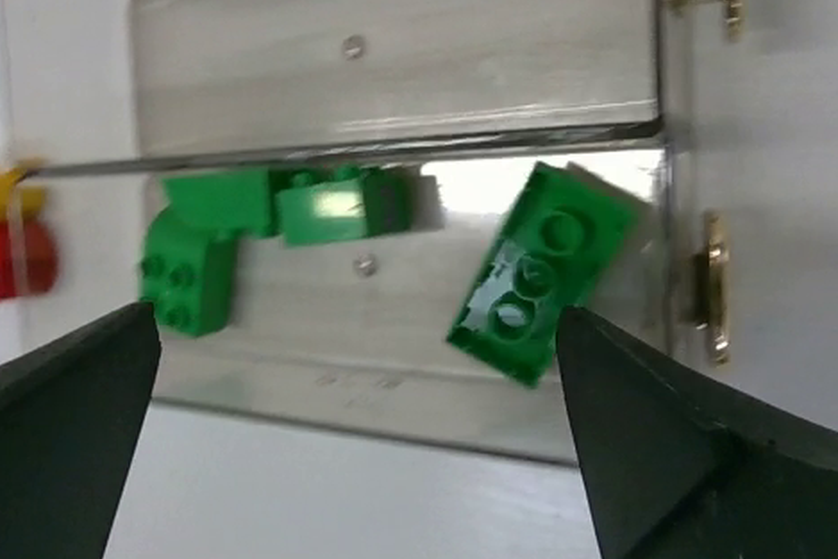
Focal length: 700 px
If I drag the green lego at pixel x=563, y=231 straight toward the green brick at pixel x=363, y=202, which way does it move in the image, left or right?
Left
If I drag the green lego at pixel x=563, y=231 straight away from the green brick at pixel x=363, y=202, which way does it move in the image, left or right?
Right
